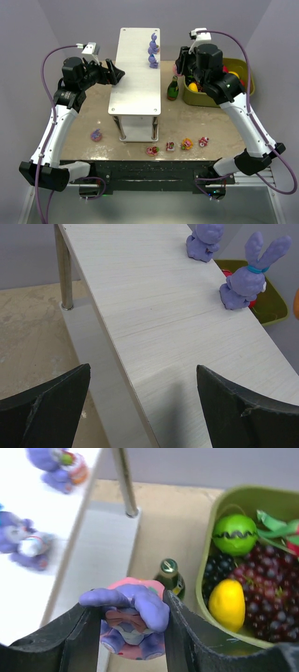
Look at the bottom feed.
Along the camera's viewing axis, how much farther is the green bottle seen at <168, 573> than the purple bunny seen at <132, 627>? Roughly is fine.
9 in

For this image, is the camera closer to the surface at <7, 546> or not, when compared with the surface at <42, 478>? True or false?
True

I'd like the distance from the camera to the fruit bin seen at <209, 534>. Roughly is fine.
17 in

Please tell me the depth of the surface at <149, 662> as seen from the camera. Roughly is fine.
20 in

